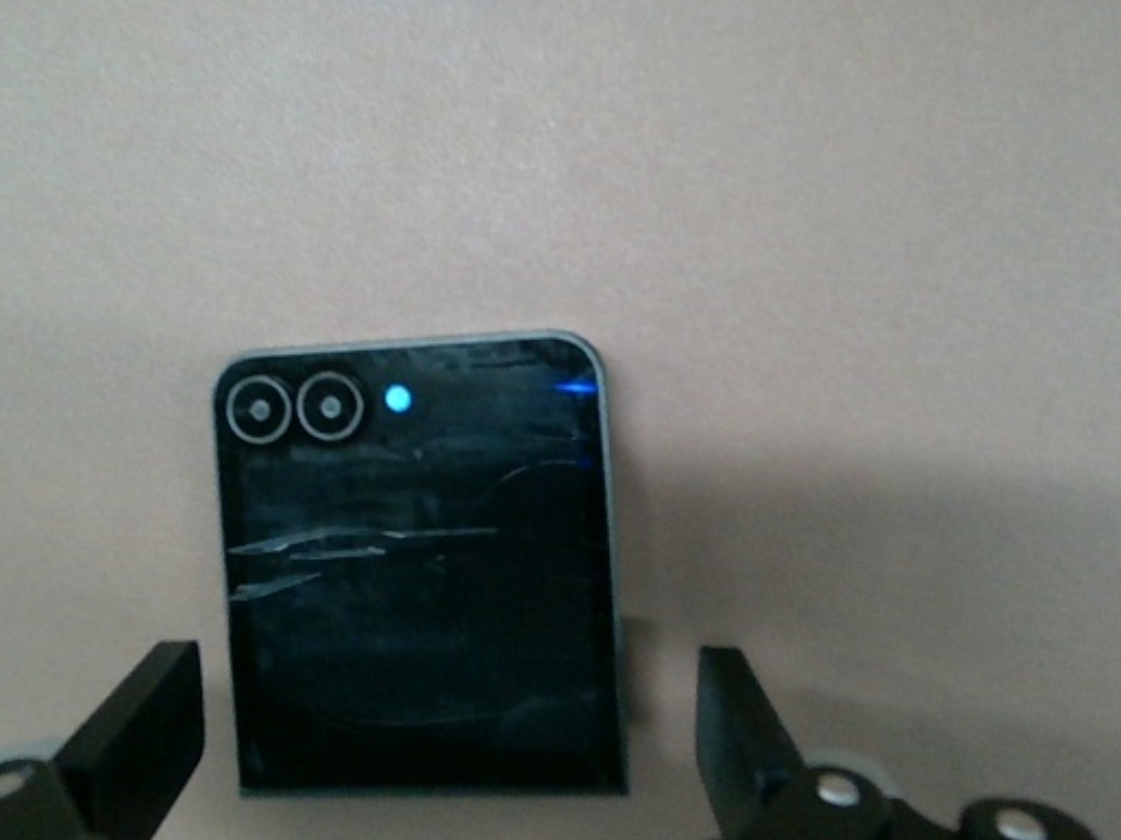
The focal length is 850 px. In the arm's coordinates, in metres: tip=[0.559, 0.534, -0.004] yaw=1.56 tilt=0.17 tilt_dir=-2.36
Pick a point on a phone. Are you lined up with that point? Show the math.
Phone: at (416, 577)
Spot straight below the gripper: (457, 667)
Gap right in the picture ≈ -0.005 m
Gap up in the picture ≈ 0.020 m
Picture right, in the arm's axes = (cos(yaw), sin(yaw)) = (cos(1.56), sin(1.56)) = (0.011, 1.000)
Picture up, in the arm's axes = (-sin(yaw), cos(yaw)) = (-1.000, 0.011)
Move = gap right × picture right + gap up × picture up = -0.005 × (0.011, 1.000) + 0.020 × (-1.000, 0.011) = (-0.020, -0.005) m
Goal = tip + move = (0.559, 0.534) + (-0.020, -0.005) = (0.539, 0.529) m
Distance to move = √((-0.020)² + (-0.005)²) = 0.021 m
Lined up (within 0.02 m)? 0.021 ≥ 0.02, so no
